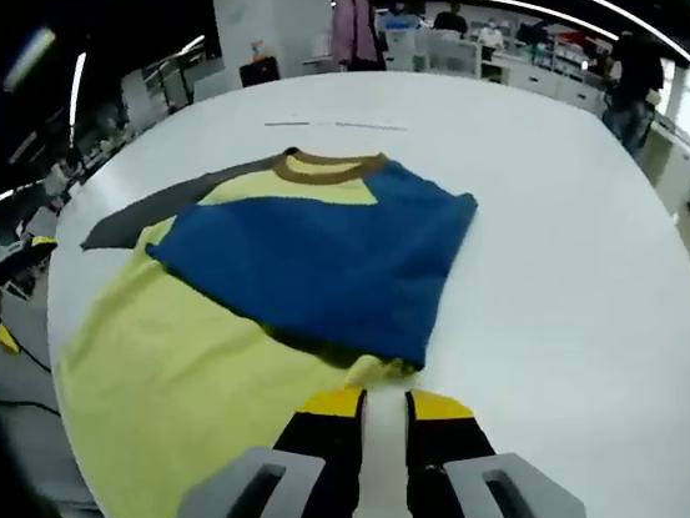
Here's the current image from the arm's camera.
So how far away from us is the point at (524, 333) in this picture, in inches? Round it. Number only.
5
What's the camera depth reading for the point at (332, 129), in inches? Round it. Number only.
15
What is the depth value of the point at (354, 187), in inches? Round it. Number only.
10
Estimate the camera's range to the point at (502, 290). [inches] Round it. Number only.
6
